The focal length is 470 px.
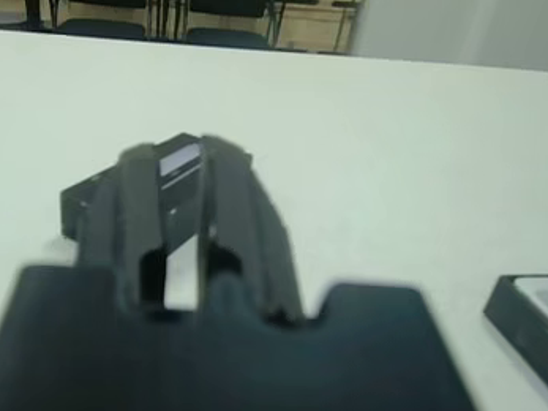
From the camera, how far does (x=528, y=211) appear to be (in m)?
0.34

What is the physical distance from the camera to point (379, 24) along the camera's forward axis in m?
2.87

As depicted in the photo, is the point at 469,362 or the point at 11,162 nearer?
the point at 469,362

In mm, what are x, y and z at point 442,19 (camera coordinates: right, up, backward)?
(917, 1024, -2718)

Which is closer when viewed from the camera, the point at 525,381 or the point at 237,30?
the point at 525,381

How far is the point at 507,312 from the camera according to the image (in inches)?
8.62

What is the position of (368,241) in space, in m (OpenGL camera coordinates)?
(0.052, -0.020, -0.275)

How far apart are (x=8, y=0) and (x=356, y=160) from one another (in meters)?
2.62

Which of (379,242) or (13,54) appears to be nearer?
(379,242)

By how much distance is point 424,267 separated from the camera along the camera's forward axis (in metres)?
0.26

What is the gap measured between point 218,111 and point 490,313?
280mm

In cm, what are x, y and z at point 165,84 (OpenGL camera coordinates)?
(-11.4, 12.7, -47.5)

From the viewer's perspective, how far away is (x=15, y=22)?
2003mm

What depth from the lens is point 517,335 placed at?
21.4 centimetres

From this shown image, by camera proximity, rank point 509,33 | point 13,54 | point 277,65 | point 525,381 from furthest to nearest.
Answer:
point 509,33
point 277,65
point 13,54
point 525,381

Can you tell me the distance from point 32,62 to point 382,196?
400 millimetres

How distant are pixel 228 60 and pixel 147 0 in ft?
7.62

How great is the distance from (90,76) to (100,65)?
41 millimetres

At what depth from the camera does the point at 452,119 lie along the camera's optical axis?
0.50 meters

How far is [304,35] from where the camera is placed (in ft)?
9.71

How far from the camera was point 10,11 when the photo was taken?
2.26 meters

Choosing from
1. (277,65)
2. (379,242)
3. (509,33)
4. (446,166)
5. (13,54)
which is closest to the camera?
(379,242)

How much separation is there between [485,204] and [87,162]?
27.1cm
